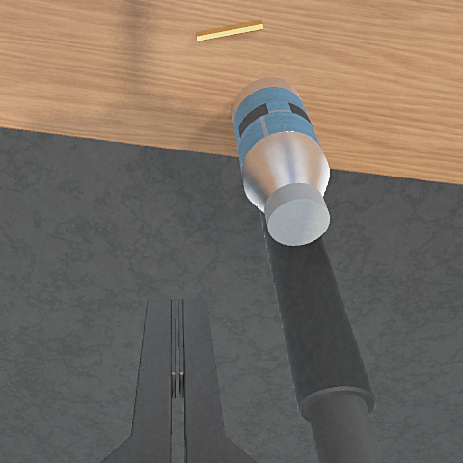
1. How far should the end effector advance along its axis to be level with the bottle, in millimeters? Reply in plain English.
Estimated 116 mm.
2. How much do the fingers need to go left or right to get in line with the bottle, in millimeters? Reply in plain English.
Around 54 mm right.
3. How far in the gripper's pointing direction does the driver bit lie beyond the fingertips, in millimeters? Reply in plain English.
I'd say 205 mm.
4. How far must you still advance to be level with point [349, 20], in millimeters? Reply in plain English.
209 mm from the fingertips.
